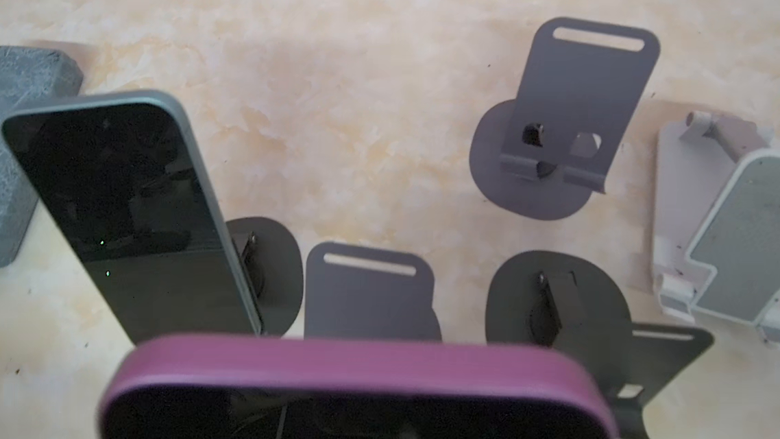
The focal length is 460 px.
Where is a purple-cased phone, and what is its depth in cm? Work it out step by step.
Pixel: (189, 360)
Edges: (108, 387), (597, 389)
Size in pixels = sqrt((597 - 108)^2 + (389 - 387)^2) = 489 px
Physical size: about 6.4 cm
Distance from the camera = focal length * physical size / size in pixels = 460 * 6.4 / 489 = 6.0 cm
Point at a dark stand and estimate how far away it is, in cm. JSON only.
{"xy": [559, 306], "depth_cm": 25.8}
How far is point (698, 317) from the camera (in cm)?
26.8
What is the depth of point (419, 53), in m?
0.36
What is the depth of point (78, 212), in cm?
19.5
